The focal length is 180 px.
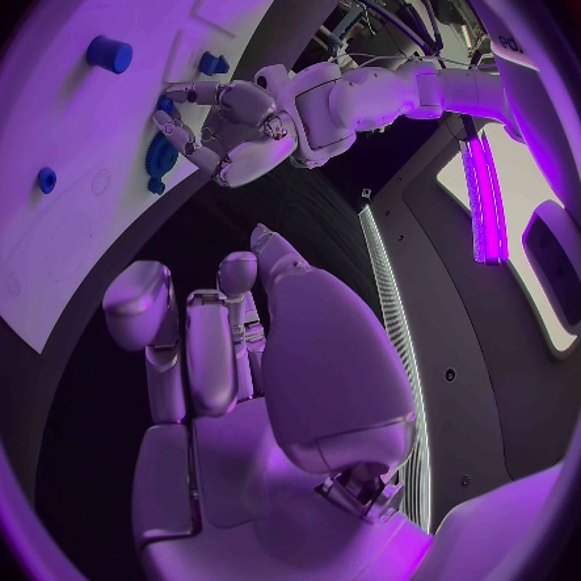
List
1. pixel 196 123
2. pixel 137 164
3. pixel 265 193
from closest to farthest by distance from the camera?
pixel 137 164, pixel 196 123, pixel 265 193

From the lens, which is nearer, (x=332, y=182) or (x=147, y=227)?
(x=147, y=227)

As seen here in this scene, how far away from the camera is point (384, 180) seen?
8.306ft

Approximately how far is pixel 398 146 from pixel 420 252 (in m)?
1.66

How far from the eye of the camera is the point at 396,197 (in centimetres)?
219.3

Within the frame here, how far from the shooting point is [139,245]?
250 millimetres

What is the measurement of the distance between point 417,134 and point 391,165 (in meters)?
0.64

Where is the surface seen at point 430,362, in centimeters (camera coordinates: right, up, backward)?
(112.9, -45.8, -111.7)

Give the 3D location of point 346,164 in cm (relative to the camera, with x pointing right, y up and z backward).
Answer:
(91.8, 161.6, -249.2)

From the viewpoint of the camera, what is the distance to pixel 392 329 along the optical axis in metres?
1.51

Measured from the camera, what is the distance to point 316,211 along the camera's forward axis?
1.74 meters

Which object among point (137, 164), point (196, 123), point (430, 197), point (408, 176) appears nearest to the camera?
point (137, 164)

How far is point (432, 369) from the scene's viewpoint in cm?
108.6

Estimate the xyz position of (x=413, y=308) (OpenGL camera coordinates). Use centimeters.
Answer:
(116.1, -13.6, -143.1)

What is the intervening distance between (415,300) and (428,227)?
0.74 meters

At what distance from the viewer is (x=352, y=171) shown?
2.54m

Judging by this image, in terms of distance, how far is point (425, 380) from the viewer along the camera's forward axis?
1092 mm

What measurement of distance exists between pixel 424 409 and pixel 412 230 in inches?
61.28

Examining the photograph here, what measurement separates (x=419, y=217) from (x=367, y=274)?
2.896ft

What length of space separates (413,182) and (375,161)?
0.71 m

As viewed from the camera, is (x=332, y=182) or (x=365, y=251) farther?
(x=332, y=182)

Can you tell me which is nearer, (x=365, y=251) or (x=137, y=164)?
(x=137, y=164)

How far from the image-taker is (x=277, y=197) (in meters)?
1.38
